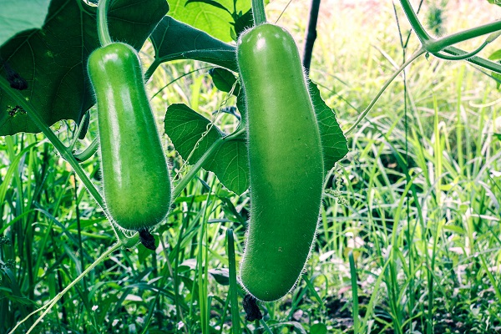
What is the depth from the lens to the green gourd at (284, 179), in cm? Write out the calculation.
Opposite edges: (274, 24), (277, 300)
Real size across the view ≈ 33.7 cm
Size in the image = sqrt((277 - 274)^2 + (300 - 24)^2) = 276 px
Focal length ≈ 570 px
Distance = focal length * real size / size in the image = 570 * 33.7 / 276 = 69.6 cm
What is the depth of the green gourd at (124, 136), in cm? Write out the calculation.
Opposite edges: (109, 43), (146, 229)
Real size across the view ≈ 21.3 cm
Size in the image = sqrt((146 - 109)^2 + (229 - 43)^2) = 190 px
Distance = focal length * real size / size in the image = 570 * 21.3 / 190 = 63.9 cm
